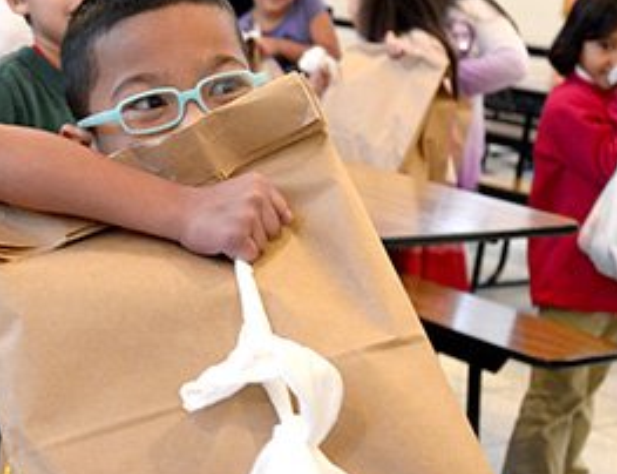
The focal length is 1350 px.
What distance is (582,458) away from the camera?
153 inches

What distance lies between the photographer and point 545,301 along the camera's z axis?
3.25m

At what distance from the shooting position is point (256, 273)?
2.99ft

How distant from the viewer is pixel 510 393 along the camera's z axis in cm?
435

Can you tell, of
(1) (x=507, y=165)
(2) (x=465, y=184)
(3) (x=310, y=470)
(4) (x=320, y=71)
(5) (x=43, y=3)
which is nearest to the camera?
(3) (x=310, y=470)

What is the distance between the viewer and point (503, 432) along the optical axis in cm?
396

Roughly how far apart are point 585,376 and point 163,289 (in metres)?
2.44

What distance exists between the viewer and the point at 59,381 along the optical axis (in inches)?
34.2

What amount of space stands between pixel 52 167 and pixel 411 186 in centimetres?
221

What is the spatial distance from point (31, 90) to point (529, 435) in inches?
78.5

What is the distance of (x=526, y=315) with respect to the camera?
320 cm

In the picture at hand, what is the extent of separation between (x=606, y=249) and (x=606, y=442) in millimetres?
1234

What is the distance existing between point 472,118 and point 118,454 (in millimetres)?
2989

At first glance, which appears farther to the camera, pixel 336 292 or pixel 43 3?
pixel 43 3

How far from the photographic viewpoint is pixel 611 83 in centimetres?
313

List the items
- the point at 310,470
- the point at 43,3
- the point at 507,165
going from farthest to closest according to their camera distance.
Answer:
the point at 507,165 → the point at 43,3 → the point at 310,470

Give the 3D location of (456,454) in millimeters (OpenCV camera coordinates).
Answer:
(99, 146, 913)

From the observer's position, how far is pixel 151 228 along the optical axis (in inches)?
35.9

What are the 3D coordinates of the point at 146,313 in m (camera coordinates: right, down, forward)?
(-0.11, 0.05, 0.89)

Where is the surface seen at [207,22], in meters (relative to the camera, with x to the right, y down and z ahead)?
(-0.08, -0.16, 1.04)

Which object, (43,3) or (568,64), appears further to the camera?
(568,64)

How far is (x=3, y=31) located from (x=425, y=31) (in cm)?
160

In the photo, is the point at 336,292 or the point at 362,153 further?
the point at 362,153
